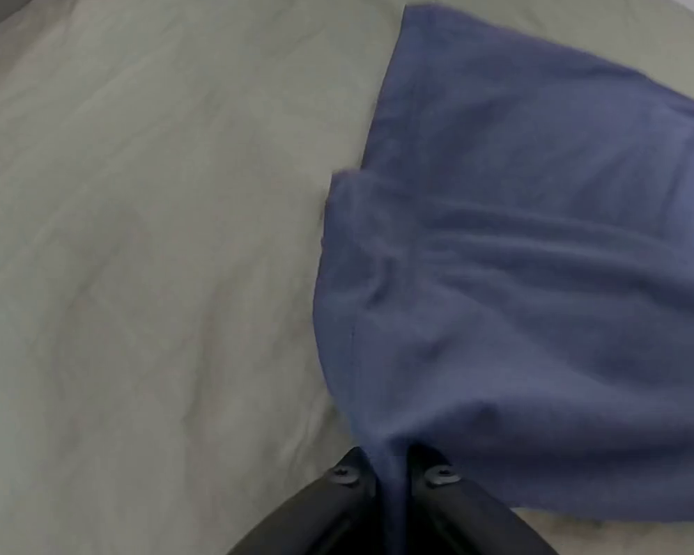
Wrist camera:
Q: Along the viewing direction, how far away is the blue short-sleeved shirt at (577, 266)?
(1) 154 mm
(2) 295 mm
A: 1
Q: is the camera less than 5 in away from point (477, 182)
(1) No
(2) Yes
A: 1
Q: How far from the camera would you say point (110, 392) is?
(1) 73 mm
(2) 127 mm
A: 2
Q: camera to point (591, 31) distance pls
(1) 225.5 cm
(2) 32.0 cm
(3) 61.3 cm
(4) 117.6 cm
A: 2
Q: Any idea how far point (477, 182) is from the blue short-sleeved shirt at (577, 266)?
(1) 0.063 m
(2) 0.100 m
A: 1
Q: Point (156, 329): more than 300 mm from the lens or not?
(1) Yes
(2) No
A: 2
